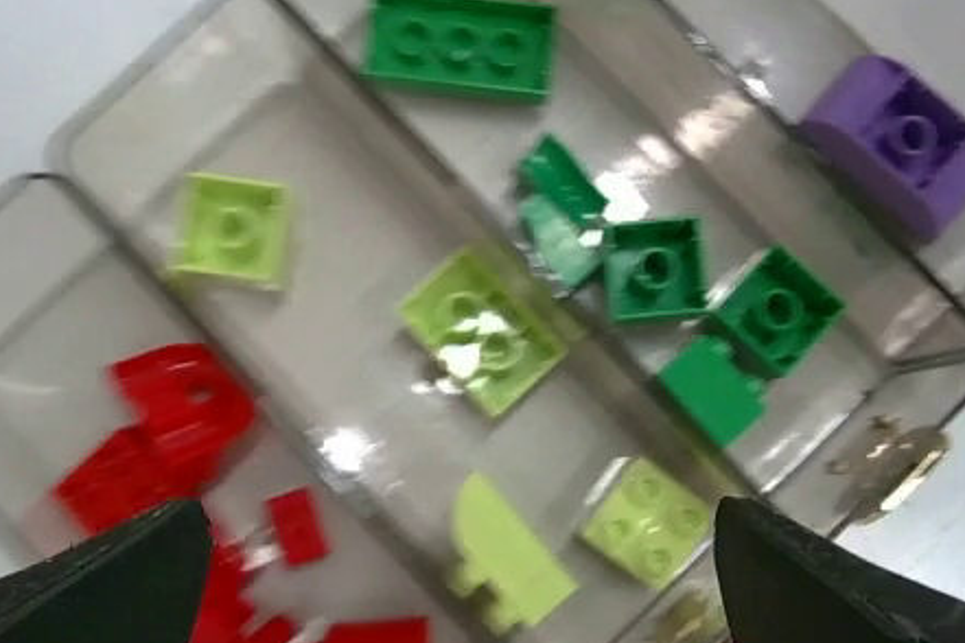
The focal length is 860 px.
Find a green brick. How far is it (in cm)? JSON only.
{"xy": [434, 42], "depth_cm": 28.7}
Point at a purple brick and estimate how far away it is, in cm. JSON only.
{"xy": [882, 127], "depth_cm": 28.5}
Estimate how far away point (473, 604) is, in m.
0.27
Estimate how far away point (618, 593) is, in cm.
29.2
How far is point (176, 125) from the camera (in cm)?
28.4
